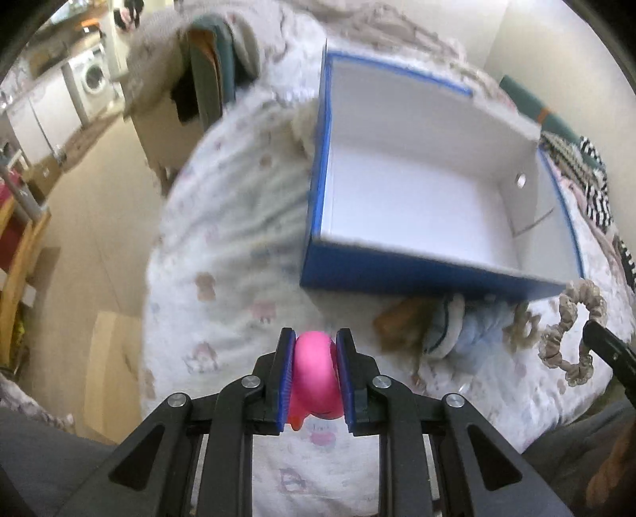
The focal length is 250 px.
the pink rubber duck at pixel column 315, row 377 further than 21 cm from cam nope
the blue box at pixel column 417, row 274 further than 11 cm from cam yep
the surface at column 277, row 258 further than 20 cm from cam yep
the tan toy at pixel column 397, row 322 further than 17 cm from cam yep
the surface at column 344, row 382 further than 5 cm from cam yep
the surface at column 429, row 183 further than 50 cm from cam nope
